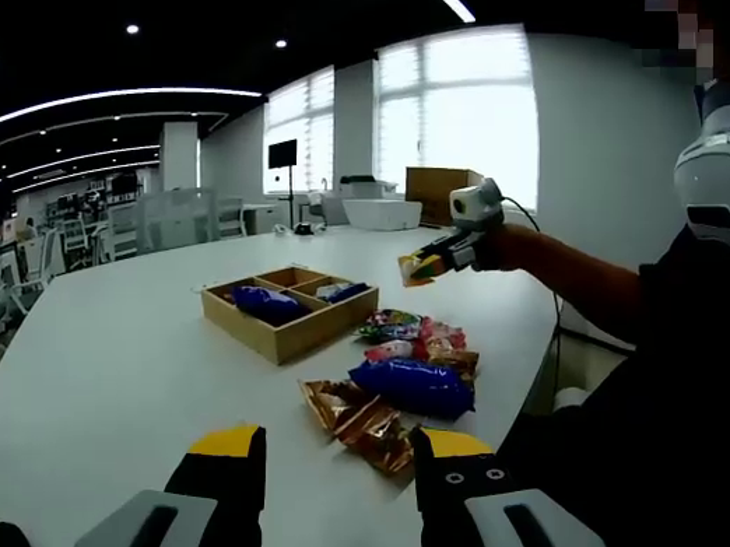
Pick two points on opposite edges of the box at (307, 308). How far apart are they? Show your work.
Physical size: about 23.5 cm
Endpoints: (225, 330), (378, 291)
Apparent size = sqrt((378 - 225)^2 + (330 - 291)^2) = 158 px
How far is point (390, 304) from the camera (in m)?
0.51
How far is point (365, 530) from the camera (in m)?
0.14
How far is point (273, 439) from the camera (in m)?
0.22
